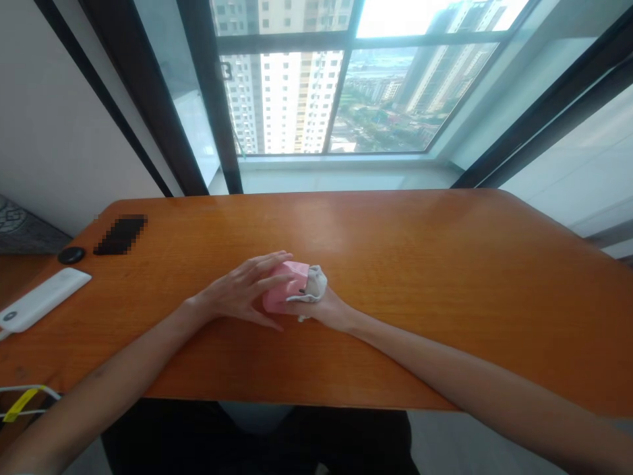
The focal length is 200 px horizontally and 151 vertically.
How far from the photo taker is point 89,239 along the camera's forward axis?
405mm

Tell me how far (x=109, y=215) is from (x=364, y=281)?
726 mm

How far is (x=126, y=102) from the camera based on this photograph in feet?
1.19

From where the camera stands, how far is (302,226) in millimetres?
520

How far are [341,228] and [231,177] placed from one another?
46.4cm

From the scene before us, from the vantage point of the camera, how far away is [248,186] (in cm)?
207.5

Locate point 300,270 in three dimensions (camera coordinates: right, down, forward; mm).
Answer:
(-27, 66, 318)

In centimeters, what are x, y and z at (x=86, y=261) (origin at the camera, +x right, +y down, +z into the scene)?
(-53.5, 7.7, 36.5)

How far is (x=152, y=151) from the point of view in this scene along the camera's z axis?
1.516ft

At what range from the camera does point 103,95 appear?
0.32 m

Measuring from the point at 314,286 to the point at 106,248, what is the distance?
1.695ft

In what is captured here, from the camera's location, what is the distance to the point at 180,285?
0.36 meters

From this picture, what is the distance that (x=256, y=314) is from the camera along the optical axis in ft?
0.97

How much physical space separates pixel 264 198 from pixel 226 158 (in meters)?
0.21

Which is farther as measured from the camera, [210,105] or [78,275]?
[210,105]

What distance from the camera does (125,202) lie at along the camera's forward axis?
0.54 meters

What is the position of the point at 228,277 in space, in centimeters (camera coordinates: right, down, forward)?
(-14.5, 8.9, 31.4)

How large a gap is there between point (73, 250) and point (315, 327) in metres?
0.61

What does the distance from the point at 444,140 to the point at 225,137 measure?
7.217 ft
